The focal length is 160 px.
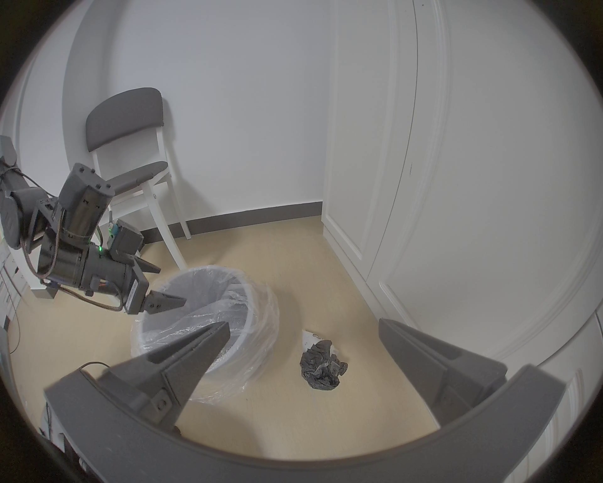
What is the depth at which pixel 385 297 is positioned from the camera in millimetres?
396

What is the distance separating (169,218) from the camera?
0.739 metres

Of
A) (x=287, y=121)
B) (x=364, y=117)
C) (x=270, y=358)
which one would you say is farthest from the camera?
(x=287, y=121)

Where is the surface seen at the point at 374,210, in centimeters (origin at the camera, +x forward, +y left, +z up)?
(39.8, -19.1, 8.2)

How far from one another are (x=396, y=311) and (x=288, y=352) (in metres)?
0.309

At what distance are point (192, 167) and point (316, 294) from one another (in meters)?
0.799

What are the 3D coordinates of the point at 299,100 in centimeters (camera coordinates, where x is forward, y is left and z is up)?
(61.0, 1.1, 66.0)

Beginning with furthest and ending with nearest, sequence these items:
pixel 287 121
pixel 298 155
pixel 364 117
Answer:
pixel 298 155
pixel 287 121
pixel 364 117

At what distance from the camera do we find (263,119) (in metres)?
0.626

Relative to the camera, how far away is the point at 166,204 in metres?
0.697

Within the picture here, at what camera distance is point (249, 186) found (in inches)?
31.33

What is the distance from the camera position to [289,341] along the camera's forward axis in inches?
16.66

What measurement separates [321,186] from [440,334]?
0.863 metres

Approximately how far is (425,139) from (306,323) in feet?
1.773

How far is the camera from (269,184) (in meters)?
0.821

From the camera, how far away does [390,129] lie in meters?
0.276

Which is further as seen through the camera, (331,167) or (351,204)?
(331,167)

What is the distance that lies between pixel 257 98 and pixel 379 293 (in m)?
0.895

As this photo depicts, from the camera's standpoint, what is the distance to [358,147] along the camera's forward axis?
402 millimetres

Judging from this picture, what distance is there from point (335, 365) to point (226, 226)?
2.785 feet

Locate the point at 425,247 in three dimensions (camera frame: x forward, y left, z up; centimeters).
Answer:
(26.3, -23.6, -1.1)

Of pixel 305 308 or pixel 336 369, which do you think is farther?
pixel 305 308

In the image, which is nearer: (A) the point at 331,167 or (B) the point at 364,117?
(B) the point at 364,117
